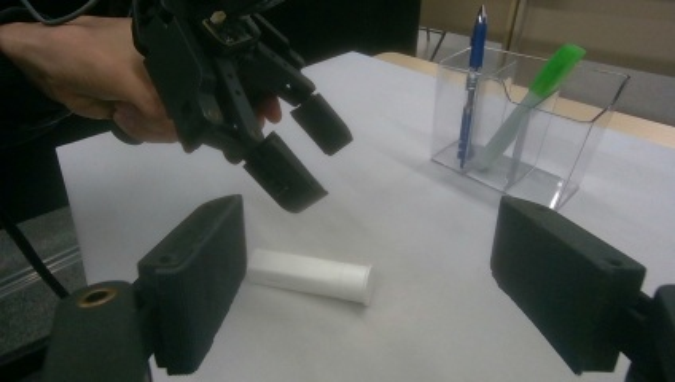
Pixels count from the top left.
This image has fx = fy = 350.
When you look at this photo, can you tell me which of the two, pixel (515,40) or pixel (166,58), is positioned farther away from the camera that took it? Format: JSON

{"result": "pixel (515,40)"}

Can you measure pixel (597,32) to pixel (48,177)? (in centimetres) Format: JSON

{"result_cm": 211.3}

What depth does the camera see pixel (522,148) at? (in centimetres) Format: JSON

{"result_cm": 27.3}

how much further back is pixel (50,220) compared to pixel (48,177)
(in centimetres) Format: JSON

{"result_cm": 30.0}

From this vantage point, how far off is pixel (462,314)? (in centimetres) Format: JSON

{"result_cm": 22.3}

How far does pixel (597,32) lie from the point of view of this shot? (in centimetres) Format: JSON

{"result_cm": 136.8}

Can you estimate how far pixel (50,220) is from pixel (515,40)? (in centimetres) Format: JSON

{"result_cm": 222.3}

